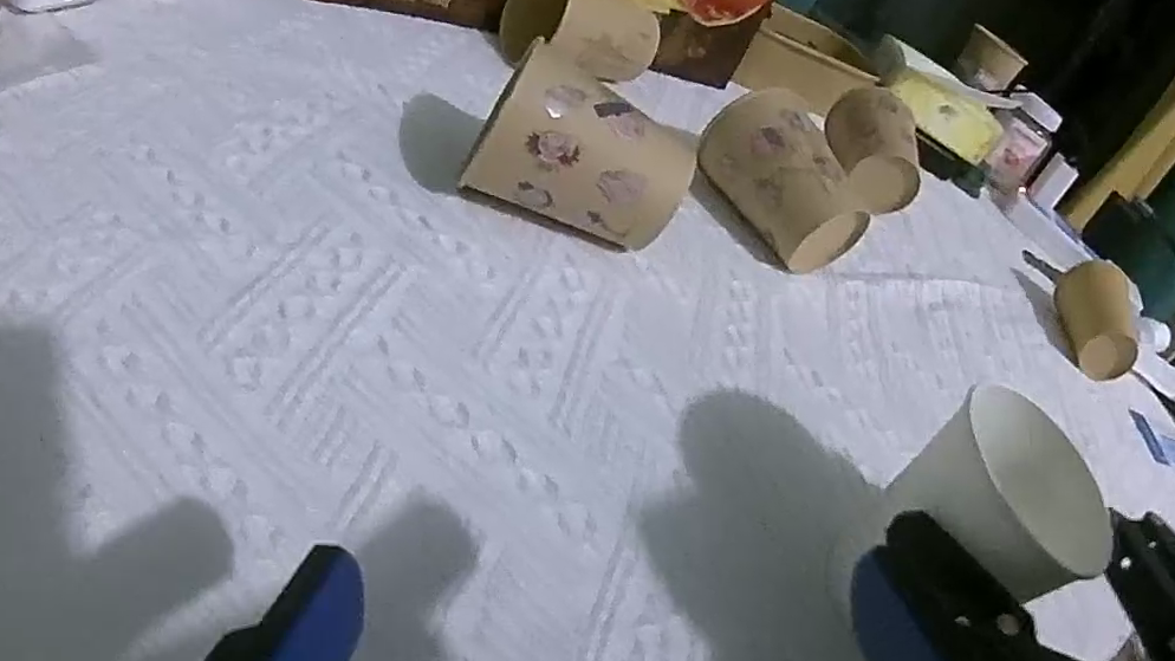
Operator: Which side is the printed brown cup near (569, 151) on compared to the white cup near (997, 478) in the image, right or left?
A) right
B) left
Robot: B
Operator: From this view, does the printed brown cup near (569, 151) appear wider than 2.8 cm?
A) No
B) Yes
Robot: B
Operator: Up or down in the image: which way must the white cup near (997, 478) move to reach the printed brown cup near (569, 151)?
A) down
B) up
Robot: B
